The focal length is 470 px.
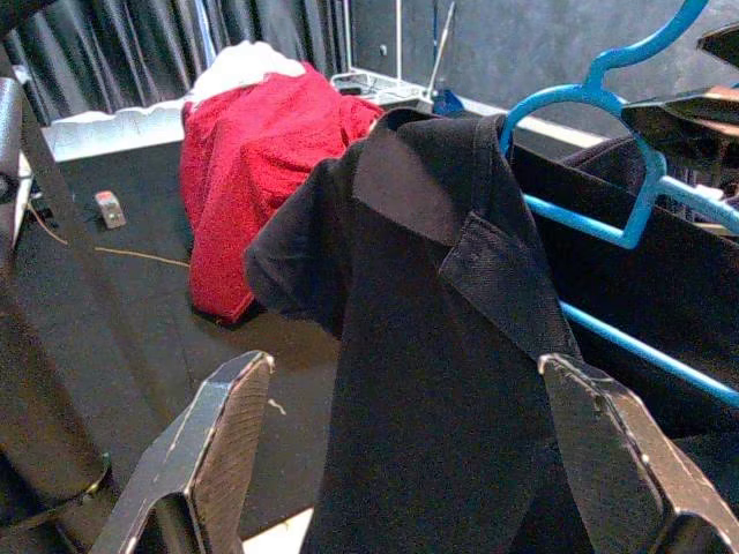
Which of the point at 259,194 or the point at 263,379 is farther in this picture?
the point at 259,194

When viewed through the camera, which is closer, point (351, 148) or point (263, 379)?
point (263, 379)

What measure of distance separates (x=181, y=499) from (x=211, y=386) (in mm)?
26

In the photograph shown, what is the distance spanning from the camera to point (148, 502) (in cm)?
6.6

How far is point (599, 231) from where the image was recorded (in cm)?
23.1

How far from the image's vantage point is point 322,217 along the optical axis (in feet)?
1.168

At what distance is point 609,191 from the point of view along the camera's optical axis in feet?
0.760

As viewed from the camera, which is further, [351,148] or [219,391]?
[351,148]

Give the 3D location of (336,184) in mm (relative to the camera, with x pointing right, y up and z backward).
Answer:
(-24, 64, -326)

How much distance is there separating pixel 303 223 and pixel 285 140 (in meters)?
1.012

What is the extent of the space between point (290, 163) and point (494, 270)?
1107mm

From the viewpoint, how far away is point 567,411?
9.7 centimetres

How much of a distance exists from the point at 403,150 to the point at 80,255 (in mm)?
372

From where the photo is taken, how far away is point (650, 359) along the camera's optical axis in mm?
235

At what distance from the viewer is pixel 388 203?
0.270 metres

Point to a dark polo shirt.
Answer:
(463, 381)

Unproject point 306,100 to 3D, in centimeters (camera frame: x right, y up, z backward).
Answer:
(-20.8, 56.2, -150.4)

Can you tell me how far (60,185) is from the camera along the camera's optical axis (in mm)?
446
